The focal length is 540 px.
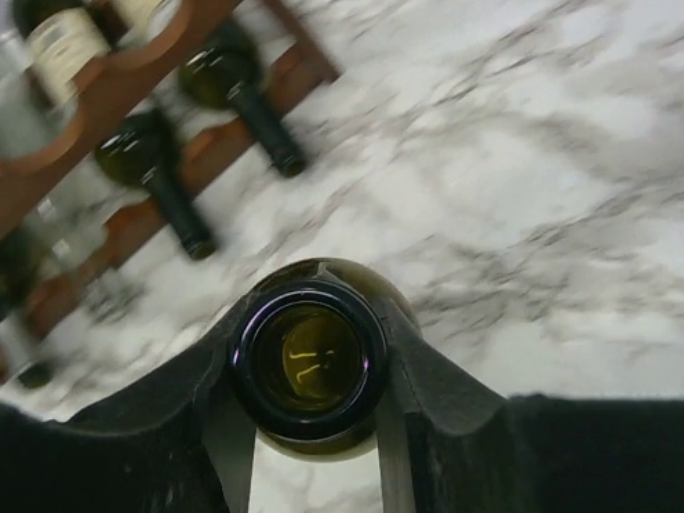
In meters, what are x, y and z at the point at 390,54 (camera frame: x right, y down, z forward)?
(0.038, -0.157, 0.415)

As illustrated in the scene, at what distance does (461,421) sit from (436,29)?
39.2 centimetres

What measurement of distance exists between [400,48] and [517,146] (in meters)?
0.123

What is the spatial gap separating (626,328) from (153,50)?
334mm

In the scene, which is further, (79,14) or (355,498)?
(79,14)

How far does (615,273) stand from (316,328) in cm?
27.5

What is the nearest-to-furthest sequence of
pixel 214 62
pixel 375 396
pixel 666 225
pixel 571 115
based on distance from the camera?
pixel 375 396
pixel 666 225
pixel 571 115
pixel 214 62

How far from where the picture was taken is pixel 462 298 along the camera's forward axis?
0.362 meters

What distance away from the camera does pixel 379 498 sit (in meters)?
0.359

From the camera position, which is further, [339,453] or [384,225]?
[384,225]

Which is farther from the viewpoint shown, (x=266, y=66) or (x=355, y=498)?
(x=266, y=66)

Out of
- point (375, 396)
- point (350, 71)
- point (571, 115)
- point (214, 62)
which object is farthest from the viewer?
point (350, 71)

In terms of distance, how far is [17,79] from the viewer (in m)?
0.504

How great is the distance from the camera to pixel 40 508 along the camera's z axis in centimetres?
4.7

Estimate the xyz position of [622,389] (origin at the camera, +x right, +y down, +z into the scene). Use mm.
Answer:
(165, 78, 318)

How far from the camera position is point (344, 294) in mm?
114

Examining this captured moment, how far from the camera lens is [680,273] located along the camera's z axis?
12.45 inches

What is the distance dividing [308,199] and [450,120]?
122 mm

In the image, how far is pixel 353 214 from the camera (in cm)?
40.2

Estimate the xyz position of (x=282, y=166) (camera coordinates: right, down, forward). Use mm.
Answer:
(-43, -65, 389)

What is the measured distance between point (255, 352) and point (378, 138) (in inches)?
12.40

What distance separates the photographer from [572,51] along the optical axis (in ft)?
1.189

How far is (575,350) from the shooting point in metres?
0.331
